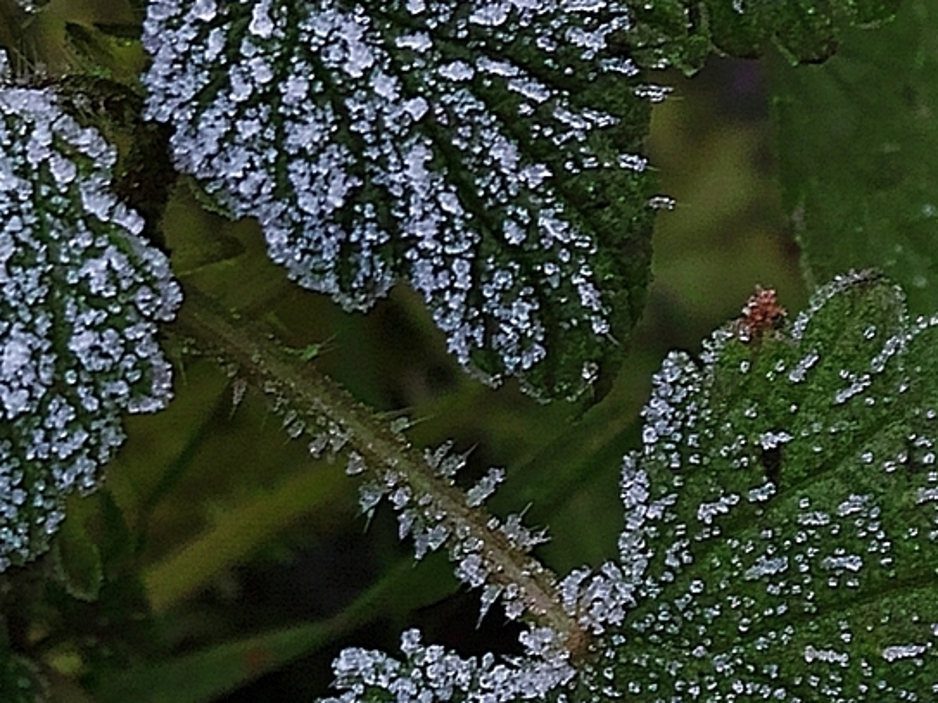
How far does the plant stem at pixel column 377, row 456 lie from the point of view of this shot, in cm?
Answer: 13.6
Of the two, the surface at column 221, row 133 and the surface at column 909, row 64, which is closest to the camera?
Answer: surface at column 221, row 133
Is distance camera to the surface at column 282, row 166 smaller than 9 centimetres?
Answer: Nope
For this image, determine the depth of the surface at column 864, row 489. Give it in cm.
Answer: 13.2
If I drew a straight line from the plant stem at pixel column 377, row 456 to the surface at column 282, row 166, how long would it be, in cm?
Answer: 1.7
